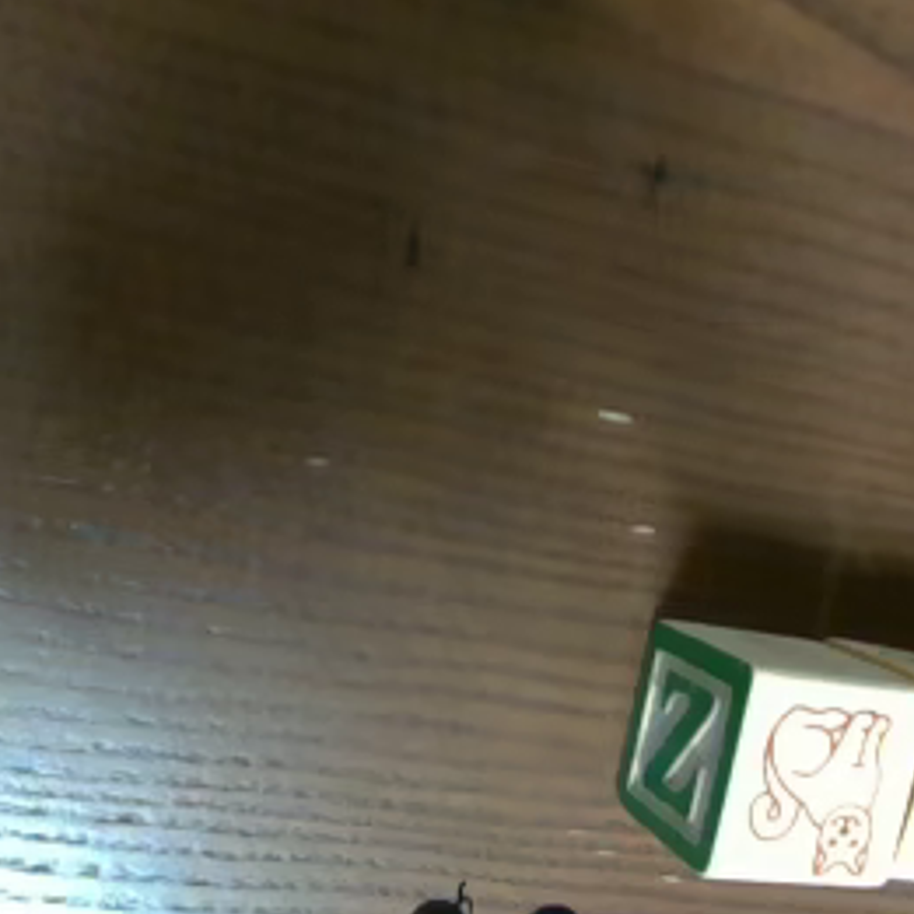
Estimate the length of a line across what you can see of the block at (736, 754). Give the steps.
Actual size ≈ 4.1 cm
Edges: (628, 732), (909, 790)
Size in pixels = √((909 − 628)² + (790 − 732)²) = 287 px
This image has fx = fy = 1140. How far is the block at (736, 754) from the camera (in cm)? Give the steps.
Distance from the camera = focal length × actual size / size in pixels = 1140 × 4.1 / 287 = 16.3 cm
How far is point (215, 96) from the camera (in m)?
0.14
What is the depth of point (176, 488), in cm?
14.9
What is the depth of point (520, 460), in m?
0.16
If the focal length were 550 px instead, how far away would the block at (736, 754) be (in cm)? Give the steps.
Distance from the camera = focal length × actual size / size in pixels = 550 × 4.1 / 287 = 7.9 cm
